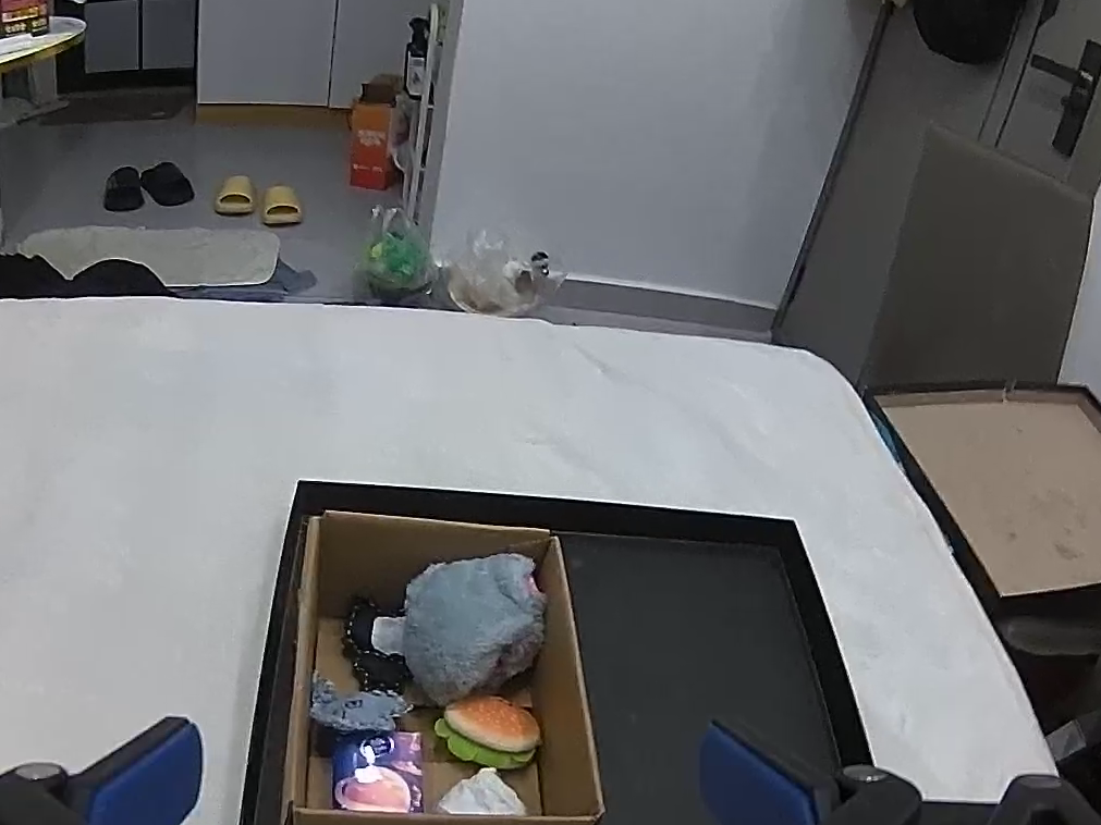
**Depth estimate for the small grey-blue toy at pixel x=476, y=615, please. Measure in inches.**
16.9 in

**need width of the small grey-blue toy at pixel x=476, y=615
Measure in inches.**
3.0 in

**Next, the distance between the black tray at pixel x=700, y=615 and the small grey-blue toy at pixel x=476, y=615. Measure in inches.**
7.8 in

